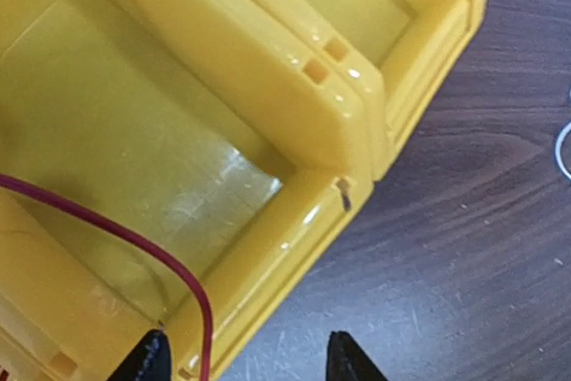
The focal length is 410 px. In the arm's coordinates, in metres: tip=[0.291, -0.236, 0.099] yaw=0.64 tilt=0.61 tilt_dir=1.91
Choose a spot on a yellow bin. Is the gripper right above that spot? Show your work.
Yellow bin: pixel (198, 37)
Spot straight below the gripper: (221, 307)
Gap right in the image ≈ -0.012 m
Gap up in the image ≈ 0.098 m
Image right, in the arm's axes = (cos(yaw), sin(yaw)) = (cos(0.64), sin(0.64)) = (0.802, 0.597)
Image up, in the arm's axes = (-sin(yaw), cos(yaw)) = (-0.597, 0.802)
Move = gap right × image right + gap up × image up = -0.012 × (0.802, 0.597) + 0.098 × (-0.597, 0.802) = (-0.068, 0.071) m
Goal = tip + move = (0.291, -0.236) + (-0.068, 0.071) = (0.223, -0.165) m
Distance to move = √((-0.068)² + 0.071²) = 0.098 m
Lined up (within 0.02 m)? 0.098 ≥ 0.02, so no
